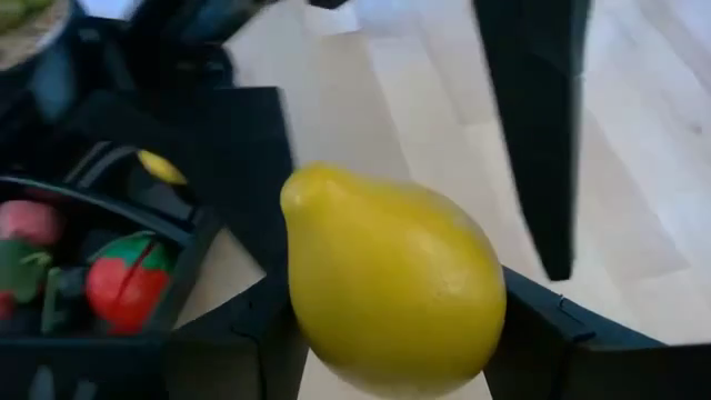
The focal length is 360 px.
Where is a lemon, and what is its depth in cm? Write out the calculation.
Position in the image: (389, 282)
Edges: (288, 265), (504, 313)
Size in pixels = √((504 - 288)² + (313 - 265)²) = 221 px
Physical size ≈ 4.7 cm
Depth = focal length × physical size / size in pixels = 360 × 4.7 / 221 = 7.7 cm
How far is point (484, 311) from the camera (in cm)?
7.1
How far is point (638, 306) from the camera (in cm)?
21.0
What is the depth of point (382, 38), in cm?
30.6
